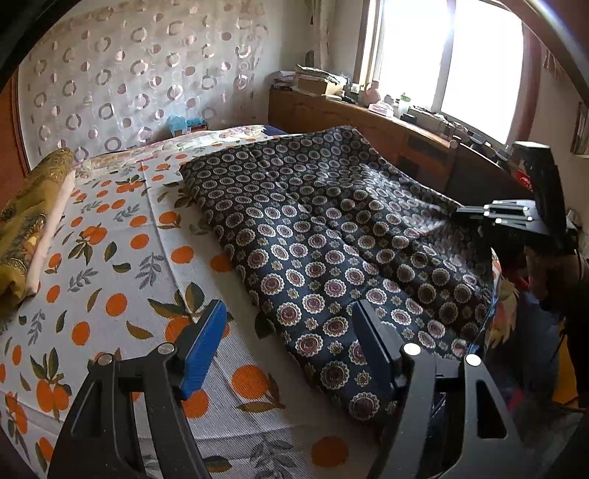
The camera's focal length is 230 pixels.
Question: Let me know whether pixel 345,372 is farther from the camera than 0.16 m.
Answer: No

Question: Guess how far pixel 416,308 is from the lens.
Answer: 0.14 m

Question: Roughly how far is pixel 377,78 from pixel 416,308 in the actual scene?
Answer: 2.14 m

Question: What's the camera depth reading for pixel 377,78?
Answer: 1.47 m

